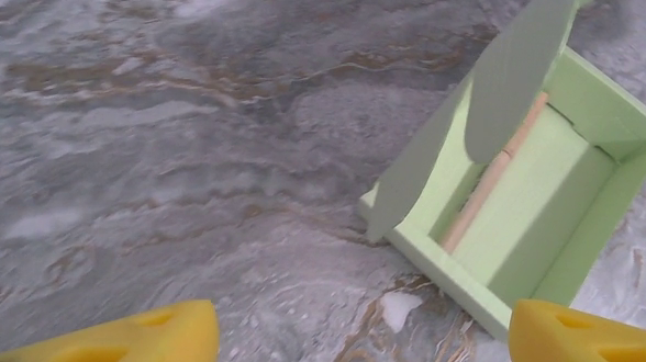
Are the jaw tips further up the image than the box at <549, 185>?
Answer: No.
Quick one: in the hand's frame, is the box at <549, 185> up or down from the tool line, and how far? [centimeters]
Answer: Down: 5.5 centimeters.
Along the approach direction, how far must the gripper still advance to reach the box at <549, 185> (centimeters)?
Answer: 16.5 centimeters.
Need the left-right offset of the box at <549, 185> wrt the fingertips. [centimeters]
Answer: Right: 11.6 centimeters.
